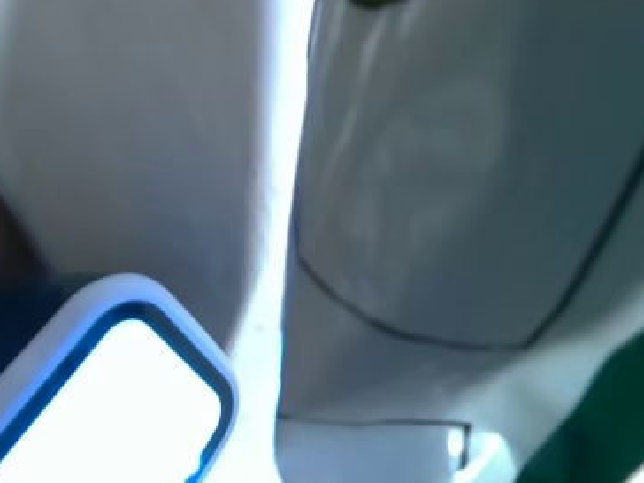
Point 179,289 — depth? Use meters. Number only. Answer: 0.251
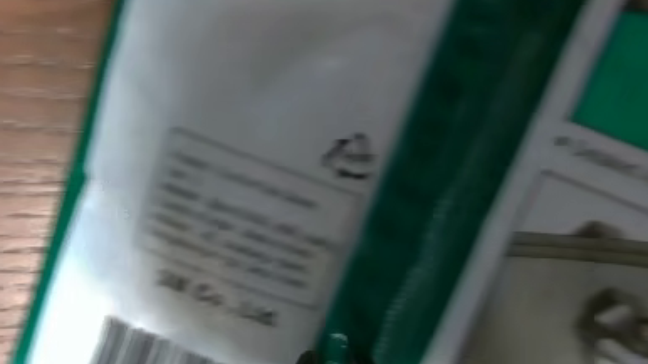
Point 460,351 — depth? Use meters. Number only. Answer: 0.100
